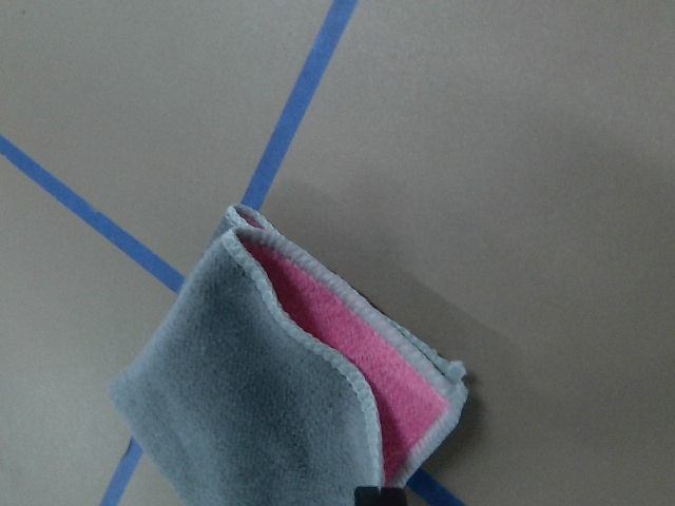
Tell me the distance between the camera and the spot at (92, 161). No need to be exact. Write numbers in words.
twenty-six centimetres

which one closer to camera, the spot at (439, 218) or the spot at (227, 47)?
the spot at (439, 218)

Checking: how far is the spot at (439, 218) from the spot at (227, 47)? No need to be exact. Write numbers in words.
twelve centimetres

